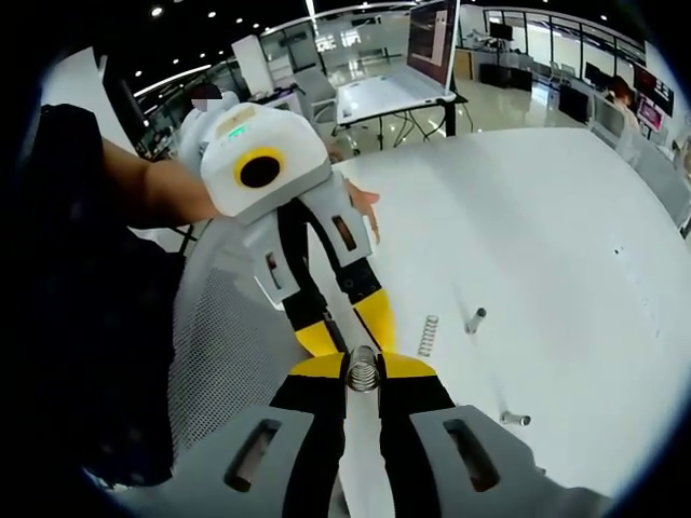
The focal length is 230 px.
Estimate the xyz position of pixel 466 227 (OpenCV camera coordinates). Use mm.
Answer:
(188, -46, 353)

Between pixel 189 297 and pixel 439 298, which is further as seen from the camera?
pixel 439 298

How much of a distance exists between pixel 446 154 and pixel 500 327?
42.3 cm

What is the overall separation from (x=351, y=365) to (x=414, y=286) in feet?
0.740

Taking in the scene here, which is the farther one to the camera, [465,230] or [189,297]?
[465,230]

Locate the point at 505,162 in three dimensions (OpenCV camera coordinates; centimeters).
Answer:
(36.2, -22.2, 43.4)

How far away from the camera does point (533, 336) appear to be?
22.1 centimetres

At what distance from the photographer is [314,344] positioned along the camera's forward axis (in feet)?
0.448

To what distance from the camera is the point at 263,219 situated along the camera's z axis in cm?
14.9

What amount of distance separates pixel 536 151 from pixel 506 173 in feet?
0.635

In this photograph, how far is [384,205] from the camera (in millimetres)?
430

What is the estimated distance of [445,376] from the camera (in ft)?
0.760

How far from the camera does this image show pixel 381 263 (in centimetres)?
35.3

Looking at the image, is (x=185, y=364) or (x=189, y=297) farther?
(x=189, y=297)

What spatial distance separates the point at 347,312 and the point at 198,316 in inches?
7.82

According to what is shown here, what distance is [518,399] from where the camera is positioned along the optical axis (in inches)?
7.13

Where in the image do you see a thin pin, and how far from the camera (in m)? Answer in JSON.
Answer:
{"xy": [476, 321], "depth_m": 0.217}

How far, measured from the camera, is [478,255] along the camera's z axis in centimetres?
31.7
